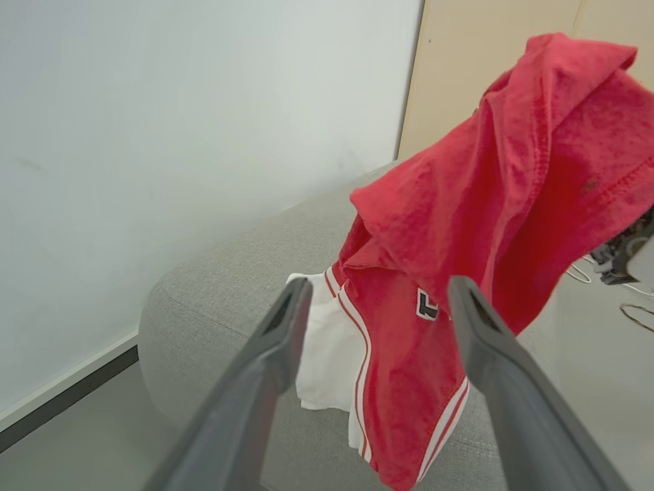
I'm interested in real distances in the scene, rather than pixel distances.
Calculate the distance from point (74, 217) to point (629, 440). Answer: 125.8 cm
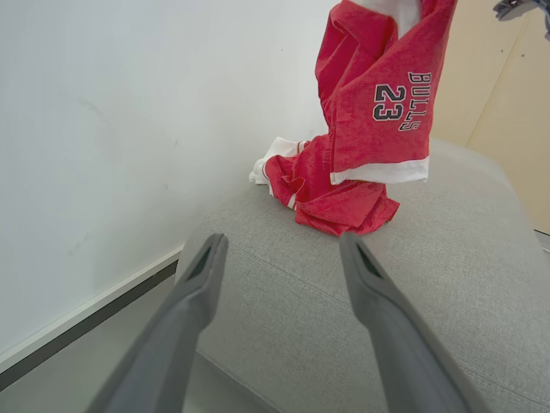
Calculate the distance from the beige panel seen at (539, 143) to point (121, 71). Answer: 159.0 cm
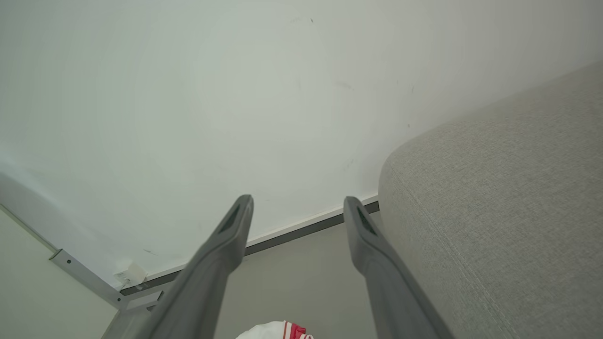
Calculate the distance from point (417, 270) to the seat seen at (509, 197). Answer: 13.6 cm
